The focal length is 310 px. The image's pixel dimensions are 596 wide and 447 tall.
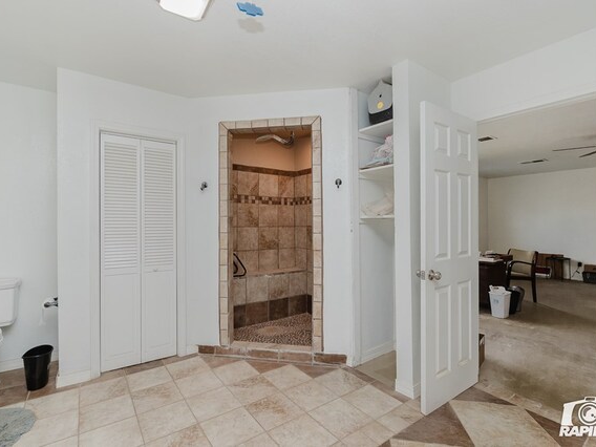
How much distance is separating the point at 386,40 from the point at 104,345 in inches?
122

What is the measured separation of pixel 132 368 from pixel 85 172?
167 centimetres

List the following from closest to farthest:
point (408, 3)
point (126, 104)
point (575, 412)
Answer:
point (408, 3) → point (575, 412) → point (126, 104)

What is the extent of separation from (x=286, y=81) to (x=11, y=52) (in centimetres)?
196

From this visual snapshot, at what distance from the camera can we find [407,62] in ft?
7.34

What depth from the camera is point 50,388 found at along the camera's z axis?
7.38 feet

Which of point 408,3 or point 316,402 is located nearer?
point 408,3

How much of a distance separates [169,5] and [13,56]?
155 cm

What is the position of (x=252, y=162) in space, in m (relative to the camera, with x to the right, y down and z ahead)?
(-0.63, -0.85, 4.25)

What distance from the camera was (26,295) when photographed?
2.57m

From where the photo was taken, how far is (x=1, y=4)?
164cm

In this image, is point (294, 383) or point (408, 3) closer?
point (408, 3)

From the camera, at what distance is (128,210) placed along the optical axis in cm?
258

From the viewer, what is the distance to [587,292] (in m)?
5.58

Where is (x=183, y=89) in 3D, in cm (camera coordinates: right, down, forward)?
(-101, -118, 269)

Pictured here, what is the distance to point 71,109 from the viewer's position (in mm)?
2361

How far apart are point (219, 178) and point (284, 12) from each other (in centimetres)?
151

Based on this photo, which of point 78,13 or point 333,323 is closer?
point 78,13

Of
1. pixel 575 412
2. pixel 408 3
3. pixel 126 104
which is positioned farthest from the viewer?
pixel 126 104

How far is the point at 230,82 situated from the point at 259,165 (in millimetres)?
1762

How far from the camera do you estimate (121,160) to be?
2.56m

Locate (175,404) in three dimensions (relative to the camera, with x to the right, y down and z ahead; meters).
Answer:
(-0.83, 1.23, 2.08)

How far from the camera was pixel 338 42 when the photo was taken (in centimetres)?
203
